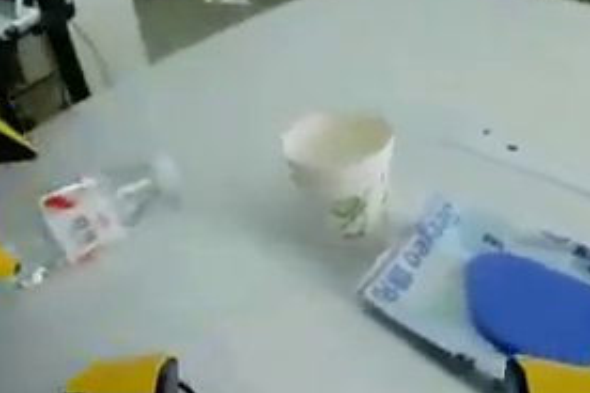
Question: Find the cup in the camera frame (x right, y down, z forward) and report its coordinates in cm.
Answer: (0.5, -0.4, 31.9)

